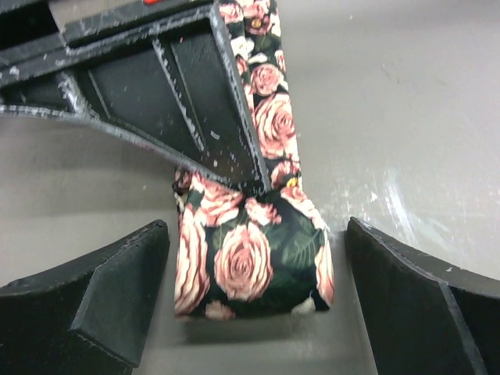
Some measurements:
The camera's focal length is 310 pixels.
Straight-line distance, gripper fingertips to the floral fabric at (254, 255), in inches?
1.8 inches
